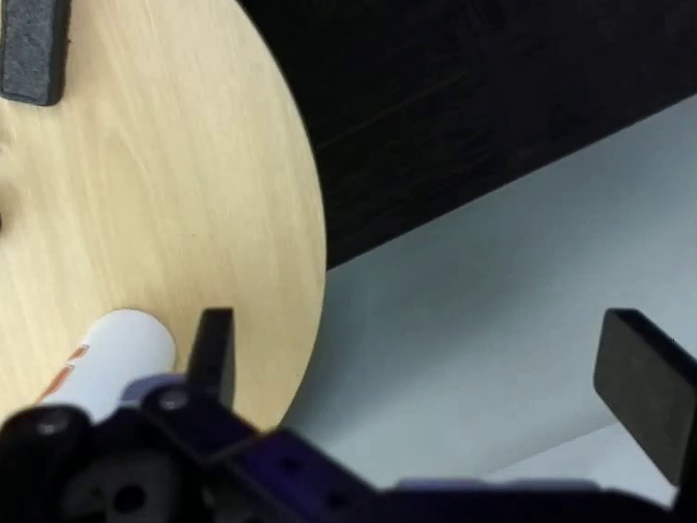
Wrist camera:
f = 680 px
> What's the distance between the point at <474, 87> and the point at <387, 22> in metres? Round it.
0.2
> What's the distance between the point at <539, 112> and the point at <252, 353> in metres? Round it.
0.9
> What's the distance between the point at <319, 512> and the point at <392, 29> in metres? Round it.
1.3
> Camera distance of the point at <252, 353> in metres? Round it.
0.7
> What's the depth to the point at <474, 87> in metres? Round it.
1.3
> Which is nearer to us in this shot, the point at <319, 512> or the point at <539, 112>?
point at <319, 512>
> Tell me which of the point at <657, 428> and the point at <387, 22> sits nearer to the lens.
point at <657, 428>
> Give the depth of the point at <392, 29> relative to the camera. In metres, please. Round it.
1.3
